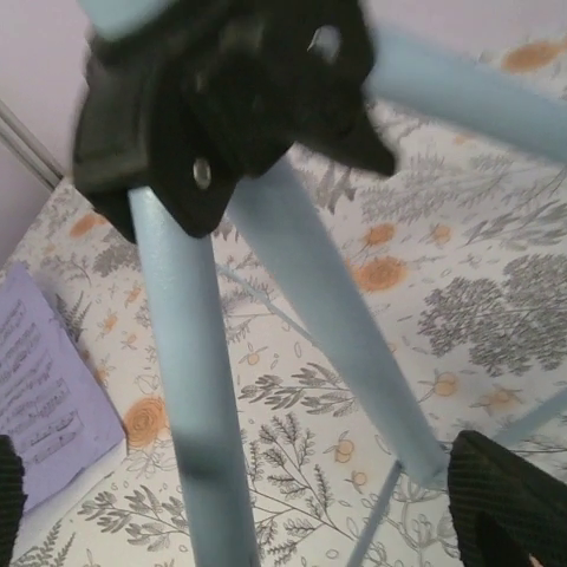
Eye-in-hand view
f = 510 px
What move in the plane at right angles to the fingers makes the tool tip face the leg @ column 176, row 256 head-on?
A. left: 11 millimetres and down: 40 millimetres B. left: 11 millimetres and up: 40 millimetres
B
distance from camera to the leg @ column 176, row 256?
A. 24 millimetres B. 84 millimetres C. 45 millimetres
B
